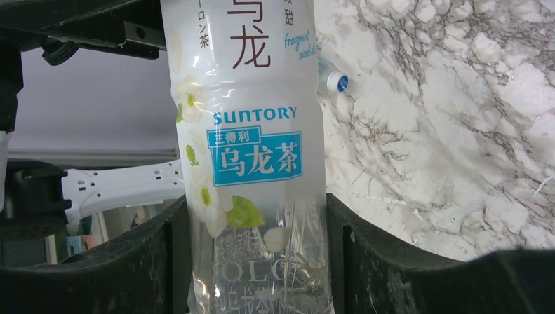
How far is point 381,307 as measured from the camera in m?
0.070

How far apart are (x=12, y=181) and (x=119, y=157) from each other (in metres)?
0.428

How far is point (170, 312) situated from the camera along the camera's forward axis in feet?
0.321

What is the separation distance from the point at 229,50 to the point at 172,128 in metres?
0.784

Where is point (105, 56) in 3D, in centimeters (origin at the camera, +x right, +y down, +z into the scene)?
(-34.1, -20.0, 59.6)

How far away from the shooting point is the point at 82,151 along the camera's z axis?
730mm

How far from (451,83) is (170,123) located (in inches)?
26.47

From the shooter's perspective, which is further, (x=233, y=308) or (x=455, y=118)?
(x=455, y=118)

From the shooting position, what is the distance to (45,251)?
1783 mm

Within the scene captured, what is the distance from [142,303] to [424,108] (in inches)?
16.07

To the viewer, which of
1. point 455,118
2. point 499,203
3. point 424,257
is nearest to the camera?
point 424,257

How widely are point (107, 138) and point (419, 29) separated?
71.3 cm

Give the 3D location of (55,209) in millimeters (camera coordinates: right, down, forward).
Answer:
(-285, 68, 383)

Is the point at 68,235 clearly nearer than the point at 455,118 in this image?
No

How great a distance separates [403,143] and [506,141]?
0.116m

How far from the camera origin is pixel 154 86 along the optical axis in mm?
705

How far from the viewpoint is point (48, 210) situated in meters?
0.377

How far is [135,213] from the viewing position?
250.4 centimetres

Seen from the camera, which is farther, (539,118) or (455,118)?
(455,118)

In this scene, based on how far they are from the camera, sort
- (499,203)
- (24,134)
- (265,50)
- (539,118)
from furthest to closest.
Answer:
(24,134) > (499,203) > (539,118) > (265,50)

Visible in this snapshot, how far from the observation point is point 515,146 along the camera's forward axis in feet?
1.091

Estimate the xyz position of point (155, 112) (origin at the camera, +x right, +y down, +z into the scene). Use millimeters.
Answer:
(-309, -113, 764)

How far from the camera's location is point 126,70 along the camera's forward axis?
25.23 inches
